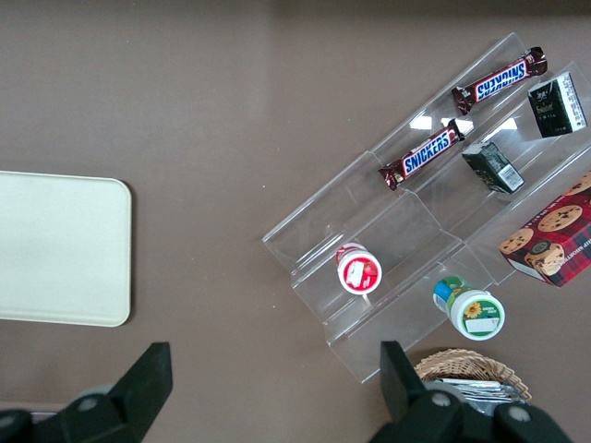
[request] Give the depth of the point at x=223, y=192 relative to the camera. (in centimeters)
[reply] around 60.8 cm
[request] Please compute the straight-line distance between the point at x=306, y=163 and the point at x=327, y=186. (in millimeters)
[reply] around 51 mm
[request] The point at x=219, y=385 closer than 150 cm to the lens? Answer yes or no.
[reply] yes
